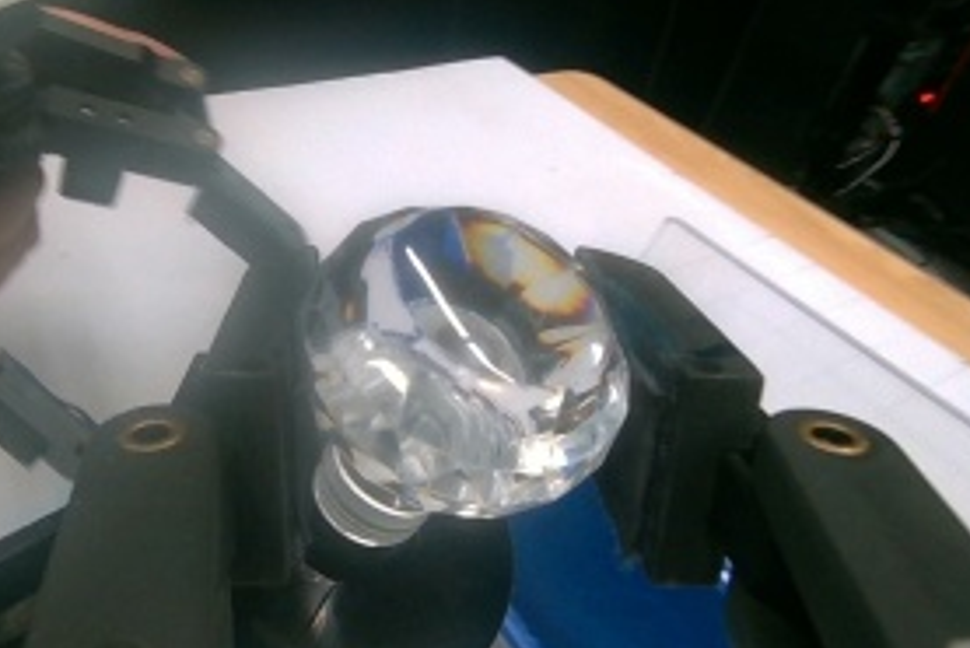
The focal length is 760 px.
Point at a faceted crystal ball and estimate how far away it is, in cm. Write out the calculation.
Pixel: (463, 352)
Edge pixels: (318, 397), (610, 326)
Size in pixels = √((610 - 318)² + (397 - 326)²) = 301 px
Real size ≈ 3.2 cm
Depth = focal length · real size / size in pixels = 760 · 3.2 / 301 = 8.1 cm
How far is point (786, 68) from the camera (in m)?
1.412
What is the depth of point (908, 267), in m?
0.481
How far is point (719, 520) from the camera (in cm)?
7.5
